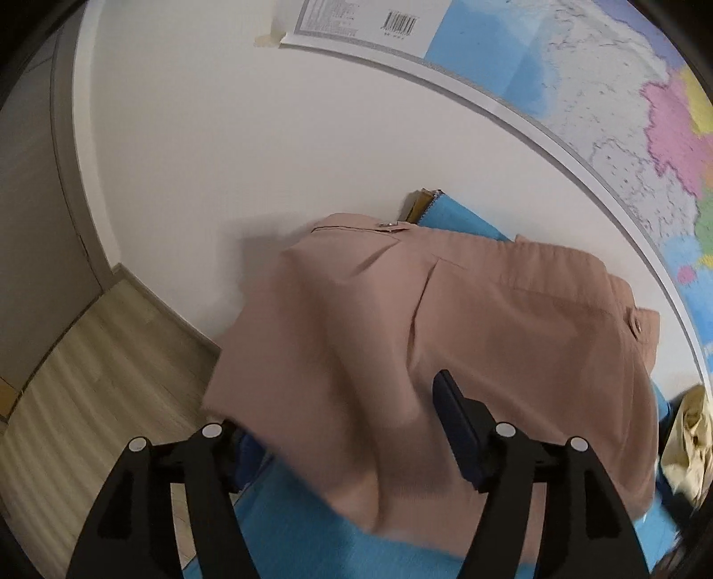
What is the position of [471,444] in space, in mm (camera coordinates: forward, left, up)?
(71, -35, -42)

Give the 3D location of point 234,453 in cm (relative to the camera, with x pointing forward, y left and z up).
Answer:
(7.2, 3.8, -4.6)

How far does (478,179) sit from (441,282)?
0.117 m

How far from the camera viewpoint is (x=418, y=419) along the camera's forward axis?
103 mm

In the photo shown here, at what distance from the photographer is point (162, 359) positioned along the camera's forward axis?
0.749 metres

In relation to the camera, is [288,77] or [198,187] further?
[198,187]

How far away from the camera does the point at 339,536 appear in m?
0.095

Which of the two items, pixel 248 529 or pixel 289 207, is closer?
pixel 248 529

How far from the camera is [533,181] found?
0.184 meters

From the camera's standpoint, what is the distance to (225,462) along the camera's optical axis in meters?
0.068

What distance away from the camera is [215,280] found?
0.506 metres

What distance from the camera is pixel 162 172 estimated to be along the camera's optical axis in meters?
0.367

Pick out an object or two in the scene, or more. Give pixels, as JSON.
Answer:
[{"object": "blue table", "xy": [312, 544]}, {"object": "map", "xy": [624, 112]}, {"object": "pink garment", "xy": [446, 339]}]

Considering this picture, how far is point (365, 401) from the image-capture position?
0.353 ft

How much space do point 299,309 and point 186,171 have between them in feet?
1.273

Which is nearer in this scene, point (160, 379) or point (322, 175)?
point (322, 175)

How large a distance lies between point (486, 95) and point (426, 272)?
161 millimetres

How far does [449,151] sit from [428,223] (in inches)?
2.79
